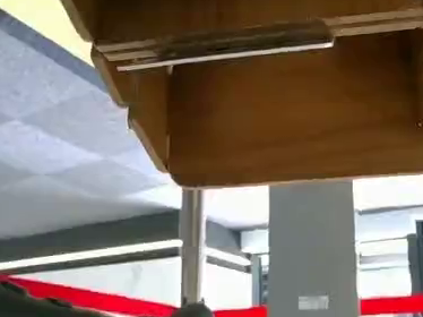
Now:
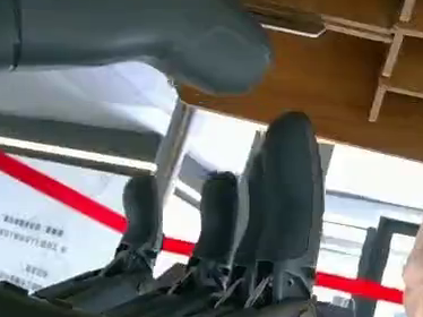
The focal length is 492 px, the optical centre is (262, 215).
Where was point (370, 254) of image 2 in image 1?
[418, 261]
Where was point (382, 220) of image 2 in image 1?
[419, 223]
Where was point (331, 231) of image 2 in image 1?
[368, 250]
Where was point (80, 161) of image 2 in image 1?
[109, 258]
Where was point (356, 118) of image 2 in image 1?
[408, 137]
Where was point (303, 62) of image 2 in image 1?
[315, 91]
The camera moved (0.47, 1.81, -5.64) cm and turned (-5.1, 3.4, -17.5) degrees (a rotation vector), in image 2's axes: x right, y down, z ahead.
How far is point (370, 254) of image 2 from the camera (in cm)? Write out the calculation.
Match in image 1: (418, 261)
Lens distortion: small
Without the rotation = (418, 261) rotated by (5.1, -3.4, 17.5) degrees = (372, 257)
Shift in y = 257 − 254 = 3 px, too small to triangulate
Depth ≈ 365.1 cm
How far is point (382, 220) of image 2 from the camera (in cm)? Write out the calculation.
Match in image 1: (419, 223)
Lens distortion: small
Without the rotation = (419, 223) rotated by (5.1, -3.4, 17.5) degrees = (385, 222)
Shift in x = 385 − 382 = 3 px, too small to triangulate
Depth ≈ 368.3 cm
